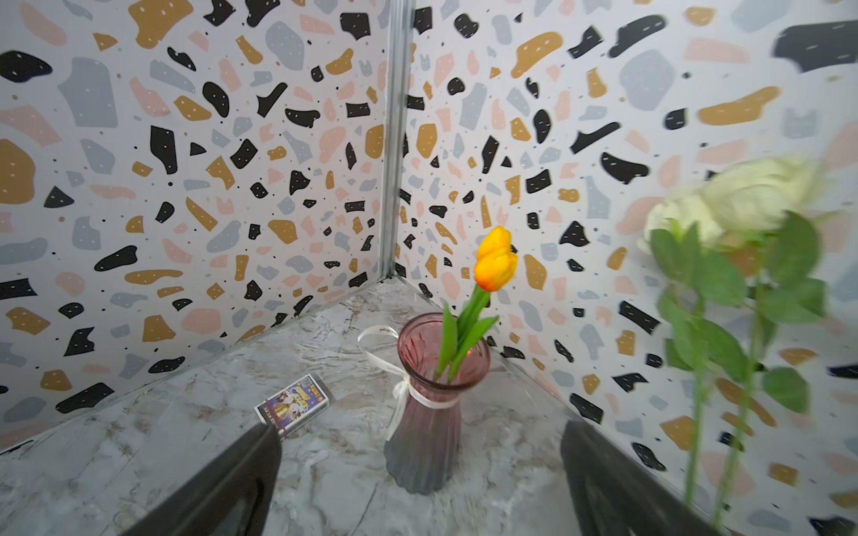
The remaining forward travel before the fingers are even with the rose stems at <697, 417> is 7.4 in.
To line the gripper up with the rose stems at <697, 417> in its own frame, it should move 12.9 in to the right and 8.8 in down.
